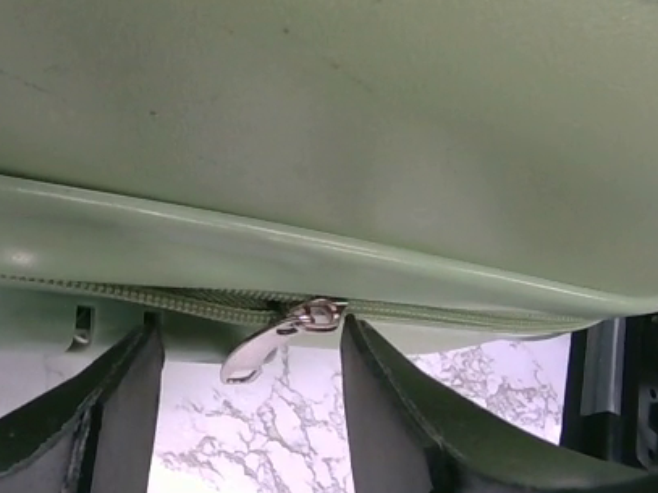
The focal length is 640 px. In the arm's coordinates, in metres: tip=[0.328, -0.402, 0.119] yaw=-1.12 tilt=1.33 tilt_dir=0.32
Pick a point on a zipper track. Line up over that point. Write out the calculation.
Zipper track: pixel (238, 307)
Spot straight below the gripper: (249, 336)
Gap right in the picture ≈ -0.007 m
Gap up in the picture ≈ 0.003 m
Picture right, in the arm's axes = (cos(yaw), sin(yaw)) = (cos(-1.12), sin(-1.12)) = (0.436, -0.900)
Picture up, in the arm's axes = (-sin(yaw), cos(yaw)) = (0.900, 0.436)
Move = gap right * picture right + gap up * picture up = -0.007 * (0.436, -0.900) + 0.003 * (0.900, 0.436) = (0.000, 0.008) m
Goal = tip + move = (0.328, -0.402) + (0.000, 0.008) = (0.328, -0.394) m
Length of the move = sqrt(0.000^2 + 0.008^2) = 0.008 m
Already lined up (within 0.02 m)? 0.008 < 0.02, so yes
